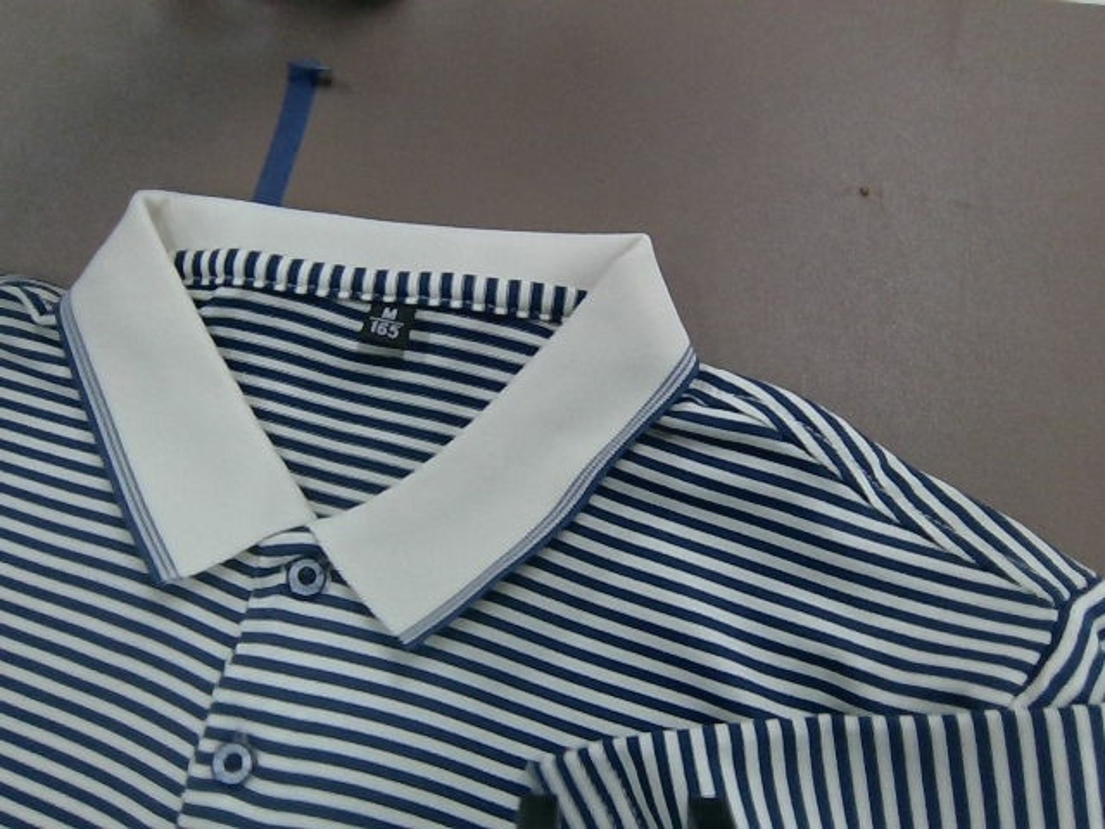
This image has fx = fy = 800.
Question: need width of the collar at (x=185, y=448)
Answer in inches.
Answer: roughly 6.2 inches

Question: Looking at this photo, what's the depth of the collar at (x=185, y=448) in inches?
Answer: roughly 9.0 inches

